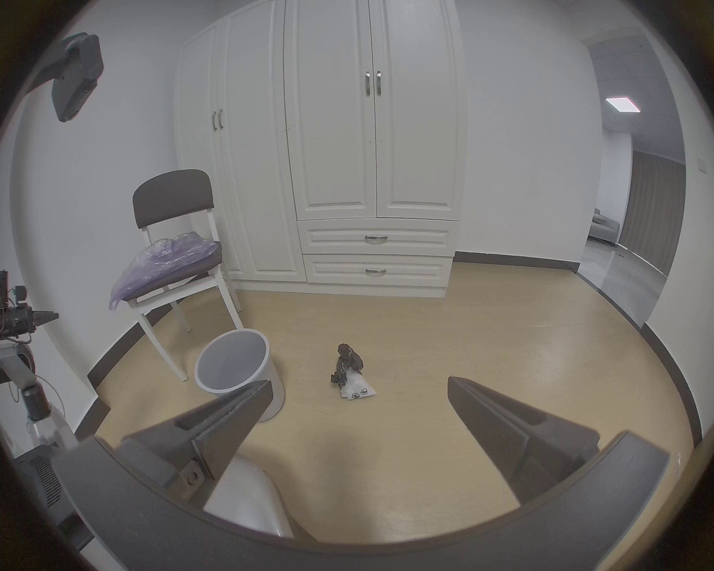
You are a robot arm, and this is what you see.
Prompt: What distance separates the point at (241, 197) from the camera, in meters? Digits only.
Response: 0.885

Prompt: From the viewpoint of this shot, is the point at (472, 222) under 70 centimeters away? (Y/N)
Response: N

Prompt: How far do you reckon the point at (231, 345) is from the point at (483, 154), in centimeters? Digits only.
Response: 178.7

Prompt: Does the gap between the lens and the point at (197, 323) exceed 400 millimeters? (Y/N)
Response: Y

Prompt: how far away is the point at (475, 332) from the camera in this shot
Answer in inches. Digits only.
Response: 31.9

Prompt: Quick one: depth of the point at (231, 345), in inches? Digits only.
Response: 21.2

